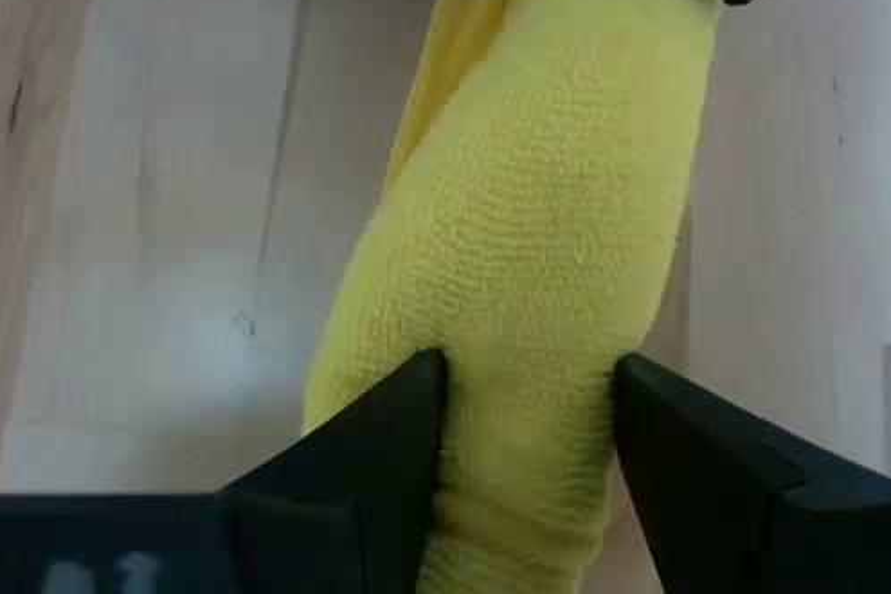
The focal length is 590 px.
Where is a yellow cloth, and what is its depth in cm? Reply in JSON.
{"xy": [513, 260], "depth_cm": 9.4}
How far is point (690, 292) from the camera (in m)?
0.11
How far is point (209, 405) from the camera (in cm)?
9.9
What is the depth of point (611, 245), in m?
0.09
